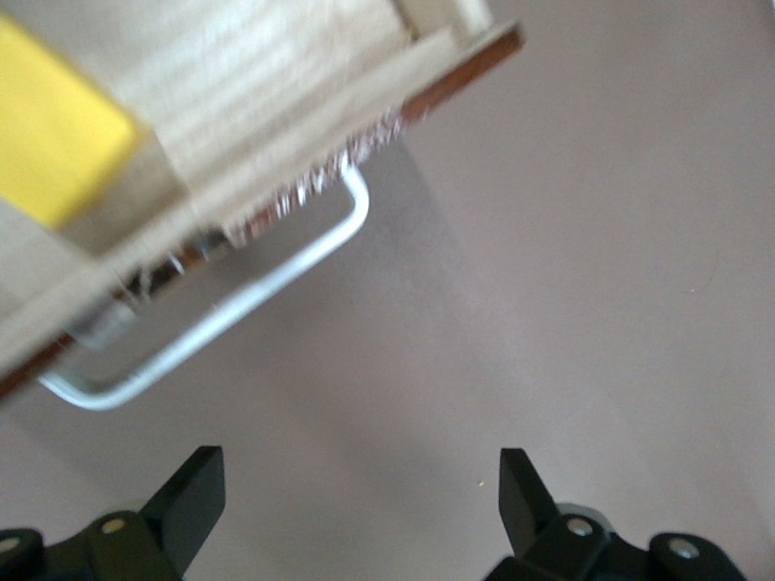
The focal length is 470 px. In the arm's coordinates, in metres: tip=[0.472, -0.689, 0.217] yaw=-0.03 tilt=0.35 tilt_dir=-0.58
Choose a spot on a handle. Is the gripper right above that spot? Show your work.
Handle: at (87, 393)
Going straight down, the gripper lands at: (293, 303)
Error right in the picture ≈ -0.104 m
Error up in the picture ≈ 0.011 m (measured in the arm's xy plane; from this camera angle, the point appears below the landing spot)
Picture right, in the arm's axes = (cos(yaw), sin(yaw)) = (cos(-0.03), sin(-0.03)) = (1.000, -0.030)
Picture up, in the arm's axes = (-sin(yaw), cos(yaw)) = (0.030, 1.000)
Move = error right × picture right + error up × picture up = -0.104 × (1.000, -0.030) + 0.011 × (0.030, 1.000) = (-0.104, 0.014) m
New position = tip + move = (0.472, -0.689) + (-0.104, 0.014) = (0.368, -0.675) m
Length of the move = √((-0.104)² + 0.014²) = 0.105 m
Lined up (within 0.02 m)? 0.105 ≥ 0.02, so no
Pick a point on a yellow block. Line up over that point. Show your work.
Yellow block: at (68, 138)
Going straight down, the gripper lands at: (293, 303)
Error right in the picture ≈ -0.087 m
Error up in the picture ≈ 0.115 m
Picture right, in the arm's axes = (cos(yaw), sin(yaw)) = (cos(-0.03), sin(-0.03)) = (1.000, -0.030)
Picture up, in the arm's axes = (-sin(yaw), cos(yaw)) = (0.030, 1.000)
Move = error right × picture right + error up × picture up = -0.087 × (1.000, -0.030) + 0.115 × (0.030, 1.000) = (-0.084, 0.118) m
New position = tip + move = (0.472, -0.689) + (-0.084, 0.118) = (0.388, -0.571) m
Length of the move = √((-0.084)² + 0.118²) = 0.145 m
Already lined up (within 0.02 m)? 0.145 ≥ 0.02, so no
